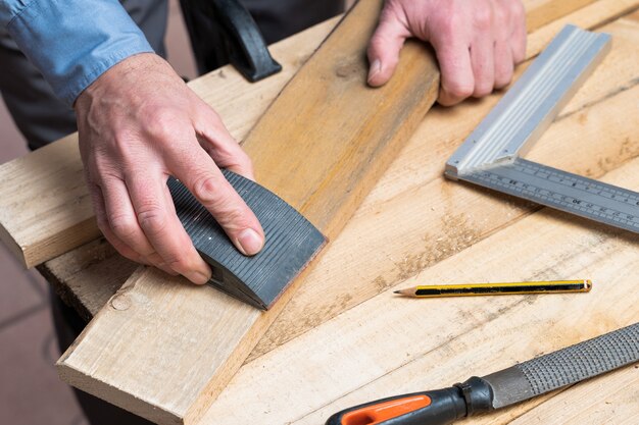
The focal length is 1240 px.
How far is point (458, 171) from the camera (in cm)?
112.3
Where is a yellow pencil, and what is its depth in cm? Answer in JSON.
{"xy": [497, 289], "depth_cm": 102.5}
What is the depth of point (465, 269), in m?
1.050
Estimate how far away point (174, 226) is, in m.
0.986
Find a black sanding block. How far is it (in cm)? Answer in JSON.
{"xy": [260, 266], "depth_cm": 100.3}
